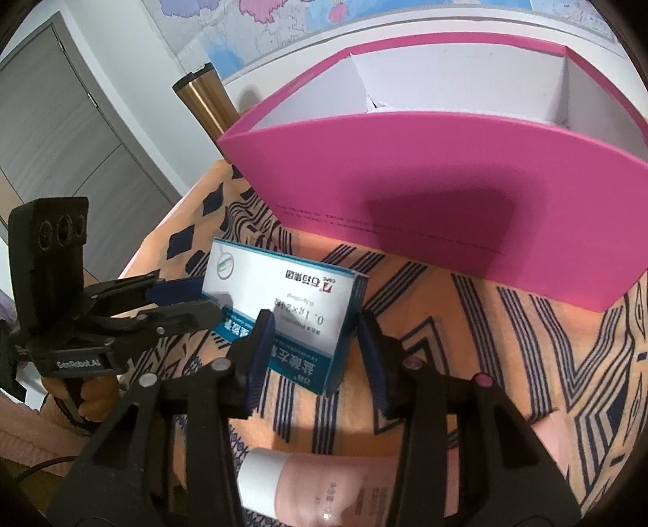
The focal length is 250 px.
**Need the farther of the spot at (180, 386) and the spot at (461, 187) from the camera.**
The spot at (461, 187), it's more distant.

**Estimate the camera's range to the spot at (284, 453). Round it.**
10 cm or so.

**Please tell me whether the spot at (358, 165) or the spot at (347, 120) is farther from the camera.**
The spot at (358, 165), I'd say.

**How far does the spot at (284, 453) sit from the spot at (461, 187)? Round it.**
15 cm

